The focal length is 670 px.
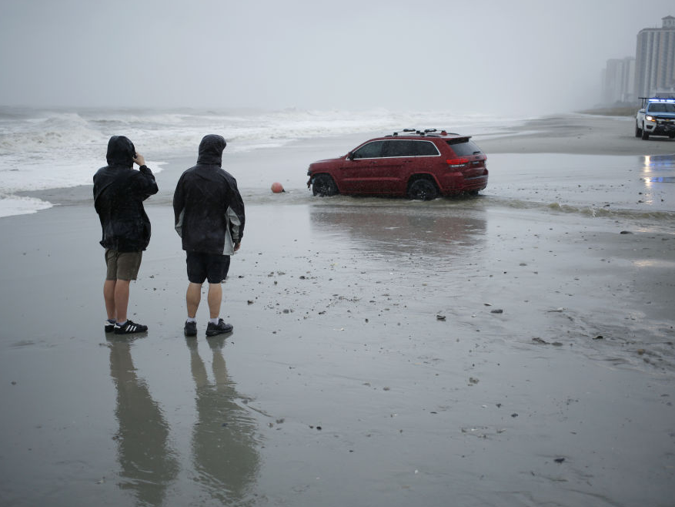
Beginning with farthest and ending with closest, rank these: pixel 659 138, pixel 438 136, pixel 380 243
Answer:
pixel 659 138, pixel 438 136, pixel 380 243

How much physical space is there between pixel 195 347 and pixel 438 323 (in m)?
2.41

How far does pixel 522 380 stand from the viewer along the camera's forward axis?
5282mm

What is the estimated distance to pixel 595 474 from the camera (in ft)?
12.9

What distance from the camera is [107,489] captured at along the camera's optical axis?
387 centimetres

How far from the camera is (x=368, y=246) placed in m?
10.8

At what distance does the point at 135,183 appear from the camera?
21.3 feet

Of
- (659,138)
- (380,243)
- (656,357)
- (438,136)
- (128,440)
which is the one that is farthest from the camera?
(659,138)

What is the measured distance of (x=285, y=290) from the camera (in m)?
8.21

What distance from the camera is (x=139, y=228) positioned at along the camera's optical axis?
6.55 metres

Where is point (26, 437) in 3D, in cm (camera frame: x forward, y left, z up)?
(453, 209, -123)

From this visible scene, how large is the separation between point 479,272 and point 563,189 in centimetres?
899

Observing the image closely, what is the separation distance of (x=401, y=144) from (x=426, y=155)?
0.76 metres

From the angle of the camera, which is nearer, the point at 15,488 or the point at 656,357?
the point at 15,488

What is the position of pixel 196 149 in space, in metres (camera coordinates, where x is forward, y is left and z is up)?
(36.66, 7.68, 5.65)

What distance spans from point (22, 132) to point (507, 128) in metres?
38.8

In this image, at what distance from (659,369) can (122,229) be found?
4.96 metres

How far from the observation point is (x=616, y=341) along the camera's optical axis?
240 inches

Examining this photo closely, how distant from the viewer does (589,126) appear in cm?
5364

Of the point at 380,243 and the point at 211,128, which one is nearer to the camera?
the point at 380,243

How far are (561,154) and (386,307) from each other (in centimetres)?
2180

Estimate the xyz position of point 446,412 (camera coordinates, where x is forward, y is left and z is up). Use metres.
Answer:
(4.76, -0.77, -1.13)

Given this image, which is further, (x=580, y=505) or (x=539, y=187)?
(x=539, y=187)
